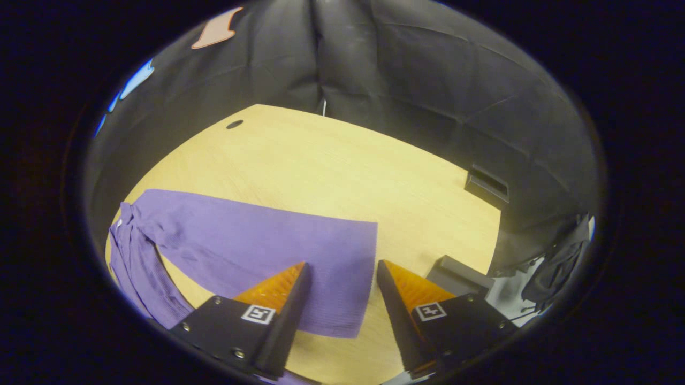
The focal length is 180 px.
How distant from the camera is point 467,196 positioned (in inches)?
7.73

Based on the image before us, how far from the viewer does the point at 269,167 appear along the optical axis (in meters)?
0.238

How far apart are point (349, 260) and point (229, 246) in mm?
129

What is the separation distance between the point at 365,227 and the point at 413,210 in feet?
0.200

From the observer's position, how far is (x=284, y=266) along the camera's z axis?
0.455ft

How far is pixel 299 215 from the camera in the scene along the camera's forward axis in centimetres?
17.7

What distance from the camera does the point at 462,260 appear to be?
5.45 inches

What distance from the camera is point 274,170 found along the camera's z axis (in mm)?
232

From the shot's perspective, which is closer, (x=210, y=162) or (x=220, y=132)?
(x=210, y=162)

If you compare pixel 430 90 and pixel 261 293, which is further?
pixel 430 90

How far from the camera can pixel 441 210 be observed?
0.597 feet

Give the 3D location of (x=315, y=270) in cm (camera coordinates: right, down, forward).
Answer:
(-2.4, 7.3, 13.7)

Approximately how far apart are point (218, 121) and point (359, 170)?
0.558 meters

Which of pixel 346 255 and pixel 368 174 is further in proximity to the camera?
pixel 368 174

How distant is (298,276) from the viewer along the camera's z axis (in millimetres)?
110

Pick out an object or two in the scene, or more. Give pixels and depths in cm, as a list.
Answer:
- worktop (343, 165): 23.5 cm
- purple garment (235, 251): 14.5 cm

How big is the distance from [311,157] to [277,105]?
0.469m

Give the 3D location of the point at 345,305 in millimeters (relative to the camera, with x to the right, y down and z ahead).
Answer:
(2, 102, 116)
